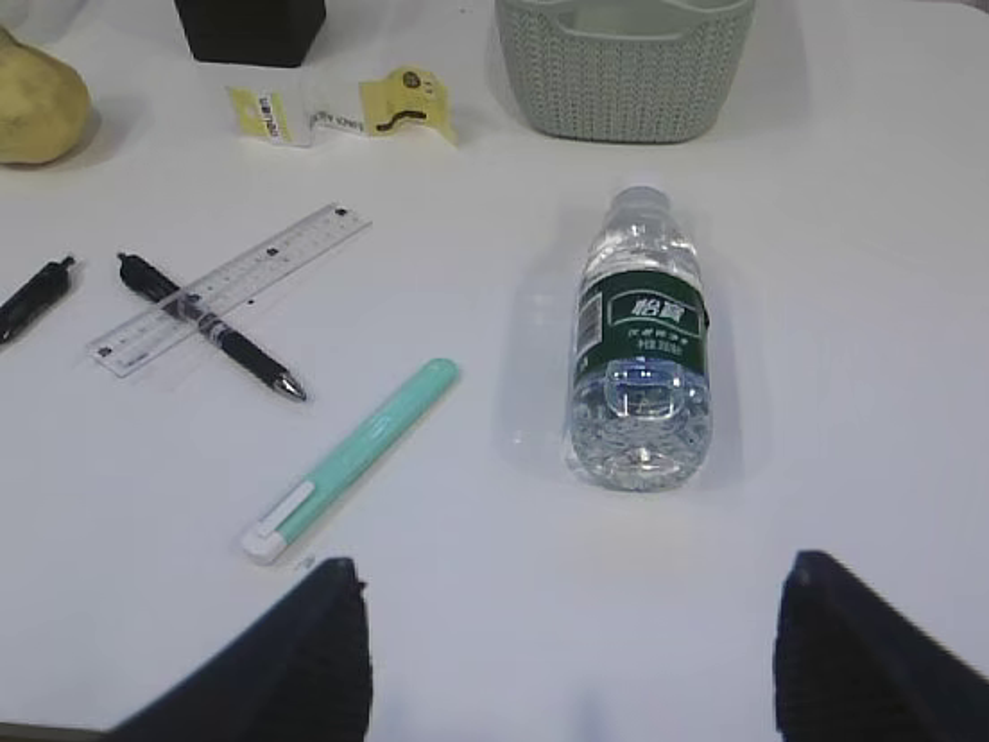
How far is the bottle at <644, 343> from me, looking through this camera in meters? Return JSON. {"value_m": 0.367}
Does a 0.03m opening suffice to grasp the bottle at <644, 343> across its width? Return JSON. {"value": false}
